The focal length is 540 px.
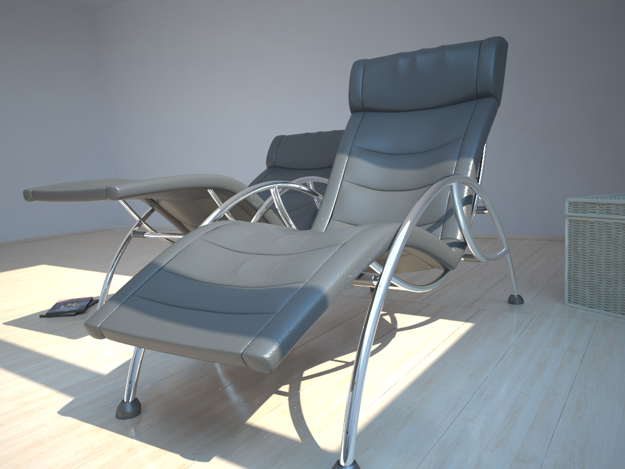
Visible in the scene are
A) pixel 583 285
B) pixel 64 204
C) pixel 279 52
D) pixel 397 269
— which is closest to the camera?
pixel 397 269

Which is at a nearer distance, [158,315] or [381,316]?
[158,315]

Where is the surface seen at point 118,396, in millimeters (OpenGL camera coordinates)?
(-646, -537, -1800)

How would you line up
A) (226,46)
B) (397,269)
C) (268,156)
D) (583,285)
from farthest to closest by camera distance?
(226,46) → (268,156) → (583,285) → (397,269)

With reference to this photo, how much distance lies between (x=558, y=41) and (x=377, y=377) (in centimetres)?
365

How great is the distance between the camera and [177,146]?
22.2 ft

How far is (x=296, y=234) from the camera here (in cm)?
166

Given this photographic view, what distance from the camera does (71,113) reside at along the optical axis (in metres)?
6.96

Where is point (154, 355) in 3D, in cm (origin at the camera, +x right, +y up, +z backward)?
(-64, -49, -218)

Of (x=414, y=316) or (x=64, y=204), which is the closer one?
(x=414, y=316)

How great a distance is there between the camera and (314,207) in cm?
304

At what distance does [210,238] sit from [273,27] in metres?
4.62

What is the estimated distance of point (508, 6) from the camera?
4487mm

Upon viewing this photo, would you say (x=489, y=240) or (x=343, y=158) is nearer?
(x=343, y=158)

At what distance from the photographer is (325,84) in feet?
18.1

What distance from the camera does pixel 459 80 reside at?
2.41 meters

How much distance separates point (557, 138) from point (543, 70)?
0.57m

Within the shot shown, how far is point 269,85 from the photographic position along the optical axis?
589cm

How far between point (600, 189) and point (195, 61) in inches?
180

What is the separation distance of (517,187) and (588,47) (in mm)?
1199

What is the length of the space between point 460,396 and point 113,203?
22.2 feet

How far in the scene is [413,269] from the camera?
80.0 inches

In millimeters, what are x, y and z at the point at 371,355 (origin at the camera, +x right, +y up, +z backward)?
(224, -458, -2057)
